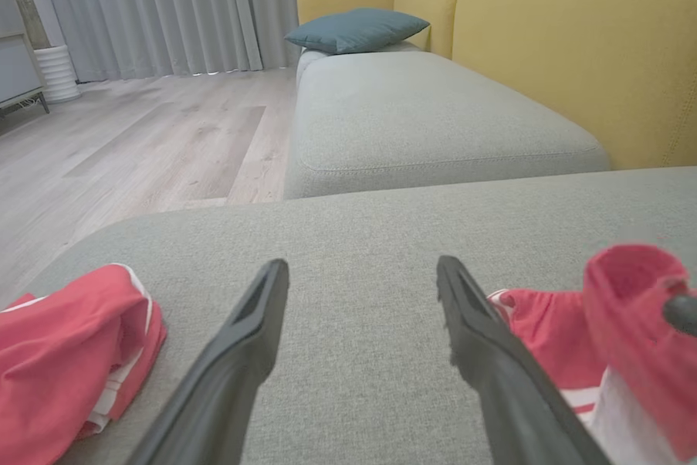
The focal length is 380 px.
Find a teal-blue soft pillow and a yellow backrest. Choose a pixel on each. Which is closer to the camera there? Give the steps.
Teal-blue soft pillow: at (362, 29), depth ≈ 153.3 cm
Yellow backrest: at (678, 41), depth ≈ 53.4 cm
Depths: 53.4 < 153.3
Answer: yellow backrest
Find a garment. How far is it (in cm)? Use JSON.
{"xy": [8, 383], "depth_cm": 16.6}
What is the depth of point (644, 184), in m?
0.407
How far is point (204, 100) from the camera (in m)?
2.471
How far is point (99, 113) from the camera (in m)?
2.325
